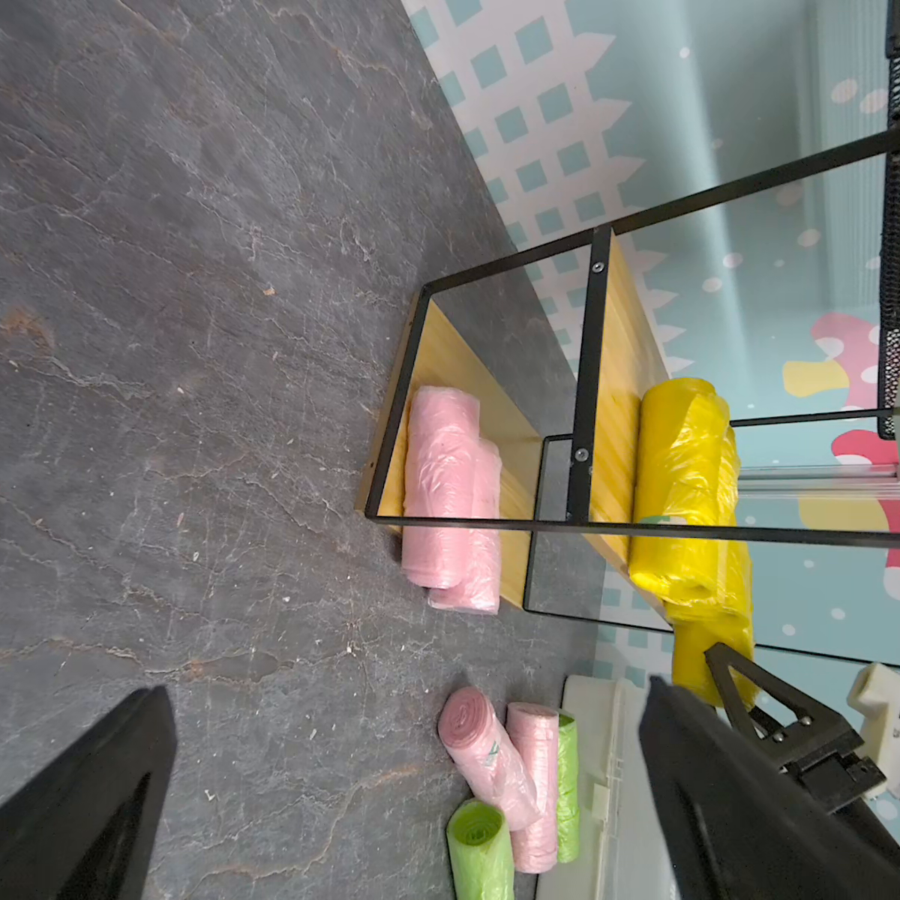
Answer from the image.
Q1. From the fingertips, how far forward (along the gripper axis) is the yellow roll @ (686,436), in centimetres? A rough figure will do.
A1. 23 cm.

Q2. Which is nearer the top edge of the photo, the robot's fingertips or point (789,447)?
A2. Point (789,447).

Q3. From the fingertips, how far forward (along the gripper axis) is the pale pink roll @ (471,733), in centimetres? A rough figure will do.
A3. 21 cm.

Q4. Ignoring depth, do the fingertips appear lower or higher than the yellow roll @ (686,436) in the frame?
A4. Lower.

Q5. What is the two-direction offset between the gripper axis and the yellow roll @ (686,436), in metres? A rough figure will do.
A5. 0.19 m to the right, 0.06 m down.

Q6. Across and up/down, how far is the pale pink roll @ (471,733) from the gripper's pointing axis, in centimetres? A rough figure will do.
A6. 6 cm to the right, 31 cm down.

